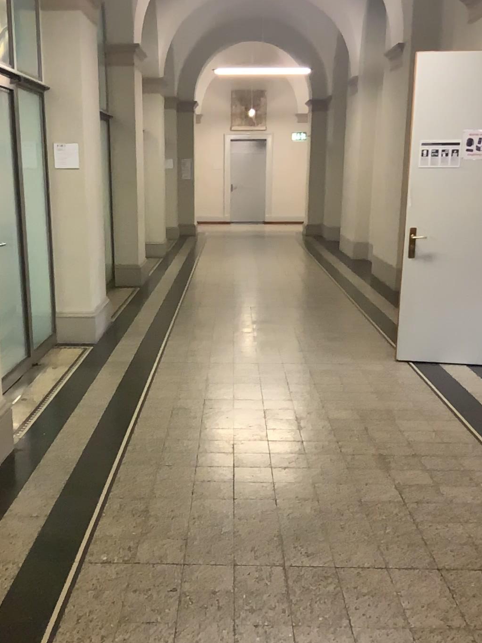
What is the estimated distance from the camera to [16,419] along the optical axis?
424 centimetres

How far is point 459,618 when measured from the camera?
261cm

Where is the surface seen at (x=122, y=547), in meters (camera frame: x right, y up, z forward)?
(-0.49, -0.93, 3.07)

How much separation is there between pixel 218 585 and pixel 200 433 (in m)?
1.69

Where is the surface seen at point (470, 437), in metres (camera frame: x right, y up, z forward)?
(1.33, -0.67, 4.41)

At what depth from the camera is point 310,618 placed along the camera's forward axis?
260 centimetres

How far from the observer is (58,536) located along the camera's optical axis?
3.16 metres

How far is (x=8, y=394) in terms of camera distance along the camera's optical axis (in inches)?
176

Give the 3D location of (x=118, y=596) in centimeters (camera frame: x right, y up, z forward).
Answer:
(-45, -100, 270)

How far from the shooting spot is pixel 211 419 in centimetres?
470

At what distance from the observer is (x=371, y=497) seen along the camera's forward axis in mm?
3593

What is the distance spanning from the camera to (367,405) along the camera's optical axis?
196 inches

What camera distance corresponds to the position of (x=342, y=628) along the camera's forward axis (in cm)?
254
